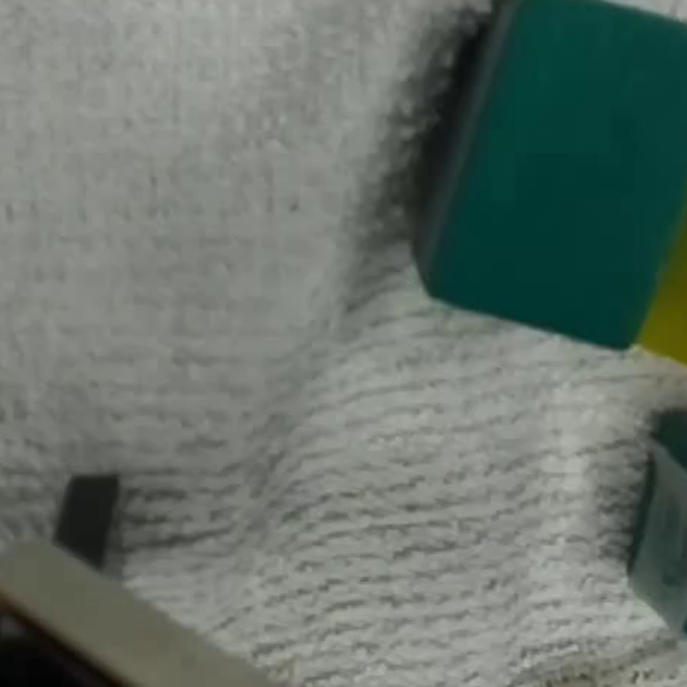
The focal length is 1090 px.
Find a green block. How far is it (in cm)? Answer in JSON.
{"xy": [598, 89], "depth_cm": 14.2}
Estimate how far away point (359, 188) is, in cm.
16.2
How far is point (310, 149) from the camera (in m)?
0.159
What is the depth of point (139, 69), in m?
0.154
